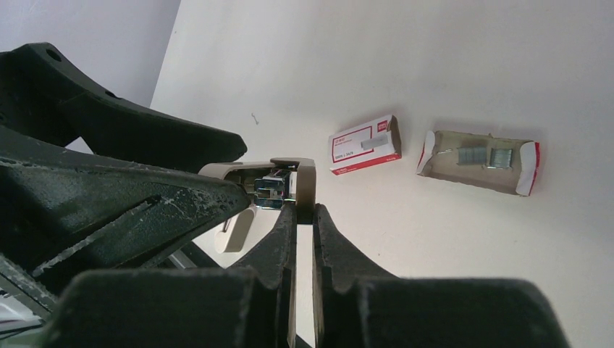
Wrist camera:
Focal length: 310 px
Prompt: How far is the point at x=192, y=175 from where the picture was taken? A rough figure will do.
Response: About 128 millimeters.

Prompt: How far is the point at x=137, y=257 from where the picture was taken? A rough figure will do.
Response: About 130 millimeters.

Prompt: How far is the point at x=373, y=85 from where the picture was taken? A rough figure will do.
Response: About 301 millimeters.

Prompt: How far is the point at x=423, y=272 from where the picture was taken? A rough figure will do.
Response: About 244 millimeters.

